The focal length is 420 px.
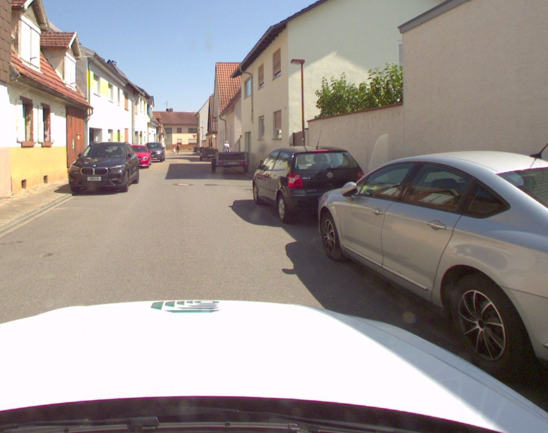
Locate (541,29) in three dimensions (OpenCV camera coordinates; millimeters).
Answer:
(3391, -2445, 6044)

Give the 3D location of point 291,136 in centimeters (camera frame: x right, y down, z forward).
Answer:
(62, -328, 1762)

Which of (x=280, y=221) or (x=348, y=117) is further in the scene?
(x=348, y=117)

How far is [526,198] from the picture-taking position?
3.25 meters

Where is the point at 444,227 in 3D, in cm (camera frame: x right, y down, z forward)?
(125, 5, 366)

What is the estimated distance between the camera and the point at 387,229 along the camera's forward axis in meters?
4.40

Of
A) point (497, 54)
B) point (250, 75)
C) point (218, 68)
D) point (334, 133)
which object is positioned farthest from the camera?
point (218, 68)

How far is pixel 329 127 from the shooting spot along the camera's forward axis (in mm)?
13380

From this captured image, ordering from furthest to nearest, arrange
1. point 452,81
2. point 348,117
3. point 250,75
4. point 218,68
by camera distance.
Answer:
1. point 218,68
2. point 250,75
3. point 348,117
4. point 452,81

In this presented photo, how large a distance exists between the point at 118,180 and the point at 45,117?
4.63 metres

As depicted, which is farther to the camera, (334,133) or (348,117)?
(334,133)

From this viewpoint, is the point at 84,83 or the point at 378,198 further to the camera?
the point at 84,83

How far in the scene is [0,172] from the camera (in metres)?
9.68

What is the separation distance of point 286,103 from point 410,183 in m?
14.1

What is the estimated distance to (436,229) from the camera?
3.83m

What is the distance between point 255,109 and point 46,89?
13.7 metres

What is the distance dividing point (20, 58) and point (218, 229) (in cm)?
946

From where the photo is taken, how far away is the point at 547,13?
19.5 feet

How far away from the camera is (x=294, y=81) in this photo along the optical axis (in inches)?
680

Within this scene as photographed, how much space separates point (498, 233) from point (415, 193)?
1.27 meters

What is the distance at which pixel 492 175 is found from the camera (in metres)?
3.58

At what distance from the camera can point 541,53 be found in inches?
241

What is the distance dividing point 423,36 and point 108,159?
9190mm
